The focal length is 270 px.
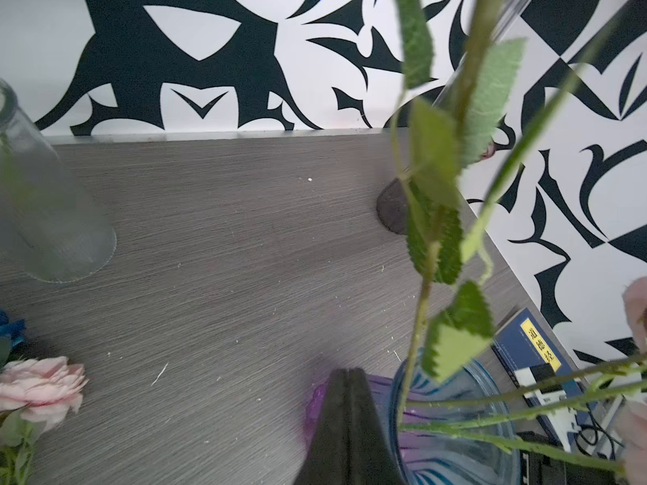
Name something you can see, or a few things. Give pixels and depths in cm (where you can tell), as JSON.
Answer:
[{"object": "pink bloom", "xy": [37, 388], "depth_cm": 25.3}, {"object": "clear vase", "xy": [31, 210]}]

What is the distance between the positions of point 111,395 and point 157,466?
0.083 m

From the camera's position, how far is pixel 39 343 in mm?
313

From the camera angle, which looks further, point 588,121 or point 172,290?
point 588,121

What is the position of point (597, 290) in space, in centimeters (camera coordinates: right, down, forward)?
(56.7, 9.4, 51.9)

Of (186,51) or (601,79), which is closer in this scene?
(186,51)

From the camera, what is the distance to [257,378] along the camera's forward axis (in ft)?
1.160

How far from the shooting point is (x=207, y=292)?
383mm

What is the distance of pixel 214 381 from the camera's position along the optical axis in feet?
1.114

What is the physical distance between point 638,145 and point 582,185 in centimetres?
9.7

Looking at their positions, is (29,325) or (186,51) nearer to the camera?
(29,325)

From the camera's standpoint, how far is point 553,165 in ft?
1.765

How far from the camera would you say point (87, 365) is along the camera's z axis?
31.5 centimetres

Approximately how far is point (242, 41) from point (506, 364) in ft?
2.210

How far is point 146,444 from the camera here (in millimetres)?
300

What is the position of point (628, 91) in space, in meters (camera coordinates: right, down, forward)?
(0.533, -0.246, 0.422)

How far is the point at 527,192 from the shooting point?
1.948 feet

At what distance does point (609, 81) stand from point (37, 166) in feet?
2.634
